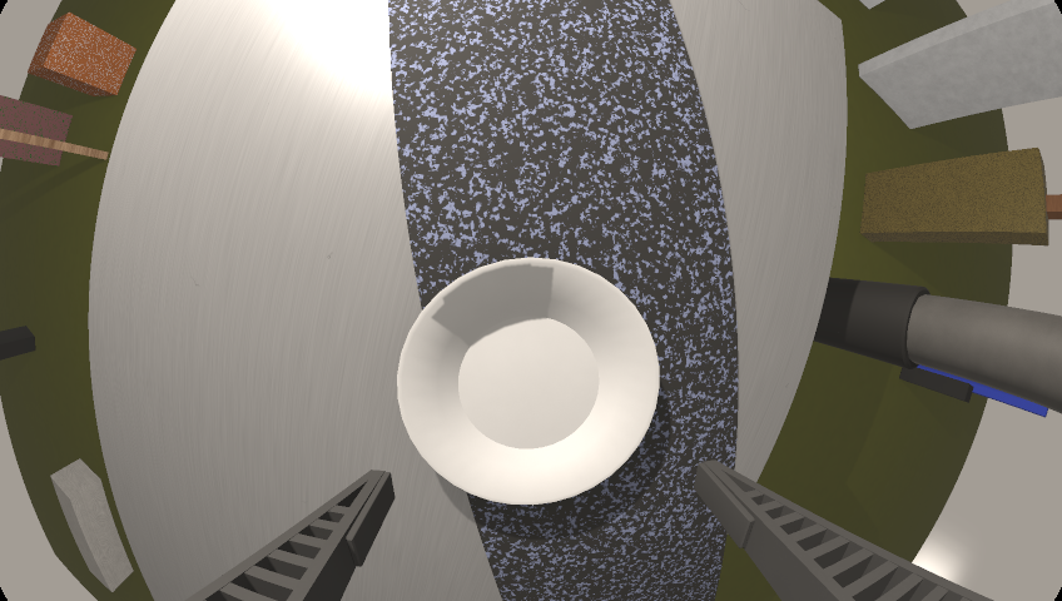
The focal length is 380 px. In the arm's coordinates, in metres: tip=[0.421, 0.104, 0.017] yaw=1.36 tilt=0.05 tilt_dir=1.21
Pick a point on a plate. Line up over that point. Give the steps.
Plate: pixel (527, 381)
Spot straight below the gripper: (524, 383)
Error right in the image ≈ 0.002 m
Error up in the image ≈ 0.001 m
Image right, in the arm's axes = (cos(yaw), sin(yaw)) = (cos(1.36), sin(1.36)) = (0.209, 0.978)
Image up, in the arm's axes = (-sin(yaw), cos(yaw)) = (-0.978, 0.209)
Move = error right * image right + error up * image up = 0.002 * (0.209, 0.978) + 0.001 * (-0.978, 0.209) = (-0.001, 0.002) m
New position = tip + move = (0.421, 0.104) + (-0.001, 0.002) = (0.420, 0.106) m
Length of the move = sqrt((-0.001)^2 + 0.002^2) = 0.002 m
Lined up before moving (within 0.02 m)? 0.002 < 0.02, so yes
